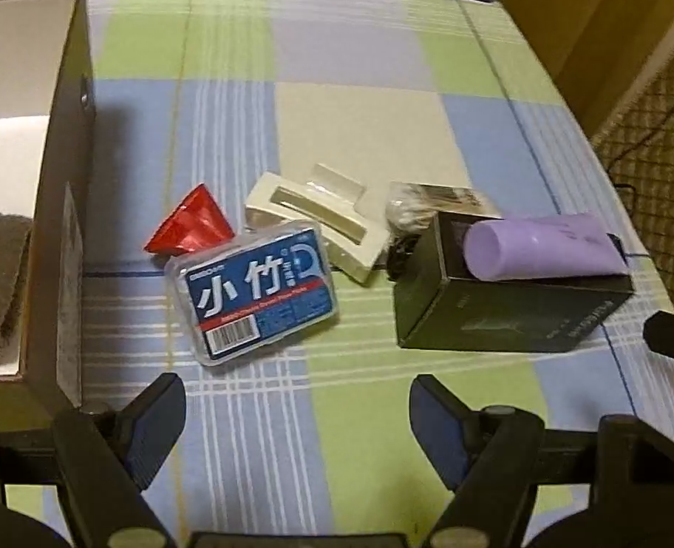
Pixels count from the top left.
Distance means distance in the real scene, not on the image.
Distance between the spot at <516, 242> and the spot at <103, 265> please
about 23.3 centimetres

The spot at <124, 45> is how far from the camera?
about 41.4 centimetres

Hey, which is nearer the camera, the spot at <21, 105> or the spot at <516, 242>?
the spot at <516, 242>

